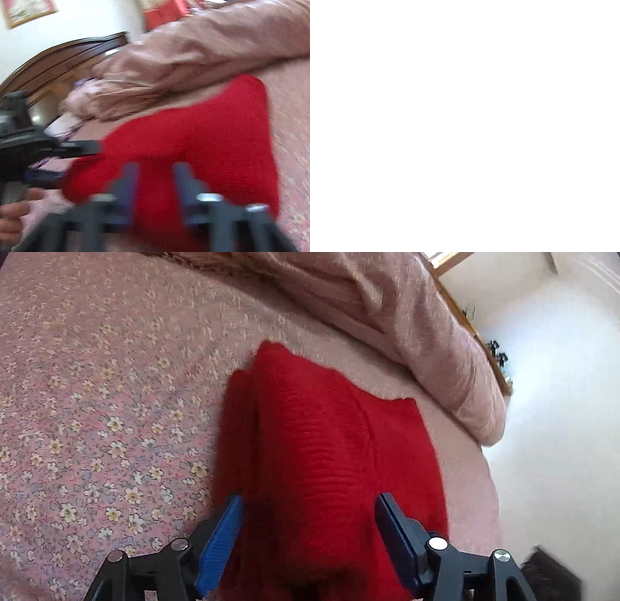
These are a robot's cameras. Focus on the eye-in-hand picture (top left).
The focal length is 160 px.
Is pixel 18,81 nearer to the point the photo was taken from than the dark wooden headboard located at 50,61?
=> yes
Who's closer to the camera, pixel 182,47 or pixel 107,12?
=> pixel 182,47
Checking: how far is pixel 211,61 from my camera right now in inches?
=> 13.4 in
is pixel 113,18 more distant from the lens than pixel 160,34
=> yes
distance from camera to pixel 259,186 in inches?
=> 3.4 in
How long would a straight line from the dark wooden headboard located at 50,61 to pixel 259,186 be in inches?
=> 61.0 in
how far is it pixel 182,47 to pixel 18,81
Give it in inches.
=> 49.9 in
